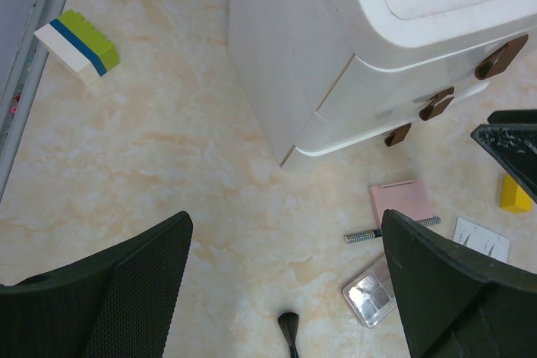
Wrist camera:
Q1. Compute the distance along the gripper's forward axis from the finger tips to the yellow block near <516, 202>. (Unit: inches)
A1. 6.6 in.

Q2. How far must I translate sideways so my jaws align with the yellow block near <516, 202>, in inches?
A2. Right: 11.8 in.

